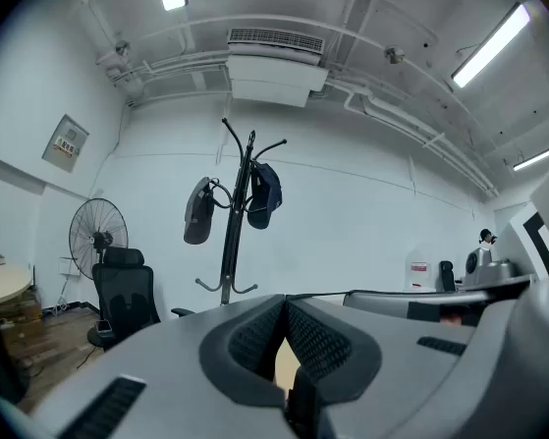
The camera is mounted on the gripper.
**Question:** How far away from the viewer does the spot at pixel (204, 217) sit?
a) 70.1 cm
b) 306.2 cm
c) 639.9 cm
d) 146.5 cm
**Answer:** a

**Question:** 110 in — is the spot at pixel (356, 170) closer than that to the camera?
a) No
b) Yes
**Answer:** b

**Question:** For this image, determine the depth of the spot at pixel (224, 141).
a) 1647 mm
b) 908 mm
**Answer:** a

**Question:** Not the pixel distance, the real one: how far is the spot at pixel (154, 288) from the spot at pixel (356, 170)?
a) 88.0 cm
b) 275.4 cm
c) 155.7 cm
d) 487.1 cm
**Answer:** b

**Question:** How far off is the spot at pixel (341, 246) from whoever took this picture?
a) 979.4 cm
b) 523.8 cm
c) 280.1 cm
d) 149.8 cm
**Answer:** d

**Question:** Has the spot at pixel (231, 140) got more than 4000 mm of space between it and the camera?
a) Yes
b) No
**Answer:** b

